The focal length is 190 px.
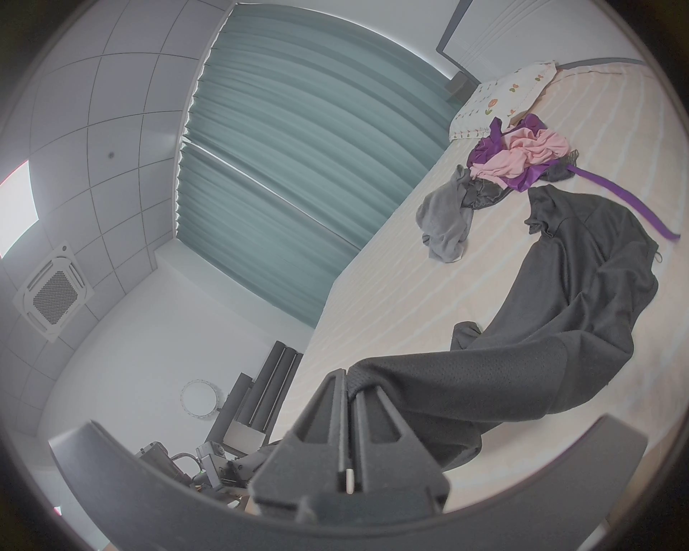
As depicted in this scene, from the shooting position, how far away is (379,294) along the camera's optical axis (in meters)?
0.721

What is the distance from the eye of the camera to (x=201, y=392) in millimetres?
1773

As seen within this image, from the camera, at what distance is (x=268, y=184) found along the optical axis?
167.1 cm

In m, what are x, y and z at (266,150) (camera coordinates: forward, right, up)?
(1.471, -0.727, 1.179)

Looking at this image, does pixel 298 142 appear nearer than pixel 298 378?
No

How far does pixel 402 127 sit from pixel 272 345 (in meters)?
3.039

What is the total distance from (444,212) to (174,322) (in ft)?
10.549

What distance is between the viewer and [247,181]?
1688 mm

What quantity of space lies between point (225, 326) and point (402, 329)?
2.795m

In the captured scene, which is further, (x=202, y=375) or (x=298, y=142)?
(x=202, y=375)

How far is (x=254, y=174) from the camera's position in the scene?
163.5 centimetres

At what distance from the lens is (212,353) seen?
2.130 metres

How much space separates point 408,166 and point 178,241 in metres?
3.423

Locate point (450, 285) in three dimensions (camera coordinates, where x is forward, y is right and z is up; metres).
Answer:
(0.396, 0.247, -0.022)

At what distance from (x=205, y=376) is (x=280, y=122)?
9.918ft

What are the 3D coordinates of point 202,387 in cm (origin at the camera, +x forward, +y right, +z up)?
(181.2, -183.2, -143.6)

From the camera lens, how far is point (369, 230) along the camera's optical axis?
5.819 feet

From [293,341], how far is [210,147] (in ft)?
9.004

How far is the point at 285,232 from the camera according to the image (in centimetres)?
197.3

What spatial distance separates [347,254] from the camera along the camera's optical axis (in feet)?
6.500

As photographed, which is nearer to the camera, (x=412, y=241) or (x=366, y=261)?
(x=412, y=241)

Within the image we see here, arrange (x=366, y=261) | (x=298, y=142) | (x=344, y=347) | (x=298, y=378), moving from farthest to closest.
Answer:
1. (x=298, y=142)
2. (x=366, y=261)
3. (x=298, y=378)
4. (x=344, y=347)

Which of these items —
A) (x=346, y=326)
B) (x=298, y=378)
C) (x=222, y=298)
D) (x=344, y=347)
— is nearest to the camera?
(x=344, y=347)
